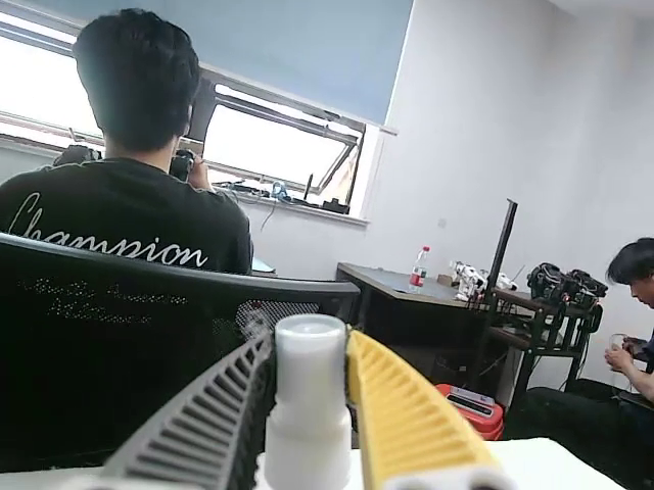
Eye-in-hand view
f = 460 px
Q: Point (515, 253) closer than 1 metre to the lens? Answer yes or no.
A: No.
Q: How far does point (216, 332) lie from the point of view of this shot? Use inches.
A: Roughly 23.5 inches.
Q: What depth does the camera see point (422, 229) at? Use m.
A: Roughly 2.737 metres.
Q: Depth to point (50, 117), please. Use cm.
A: Roughly 206.1 centimetres.
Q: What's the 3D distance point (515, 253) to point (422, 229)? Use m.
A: Roughly 0.720 metres.
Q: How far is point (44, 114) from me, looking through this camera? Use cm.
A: Roughly 205.0 centimetres.
